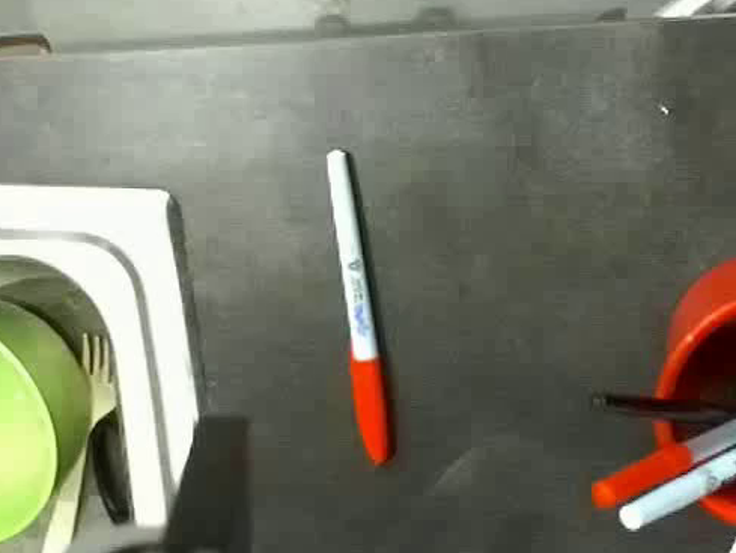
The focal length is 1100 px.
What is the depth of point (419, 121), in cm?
46.3
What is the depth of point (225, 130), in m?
0.49
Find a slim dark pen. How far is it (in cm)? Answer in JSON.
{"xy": [631, 403], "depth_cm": 41.8}
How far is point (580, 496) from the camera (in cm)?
49.4
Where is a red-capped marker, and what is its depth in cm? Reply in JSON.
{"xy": [358, 293], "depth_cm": 48.4}
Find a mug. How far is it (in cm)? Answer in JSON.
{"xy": [712, 303], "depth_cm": 39.4}
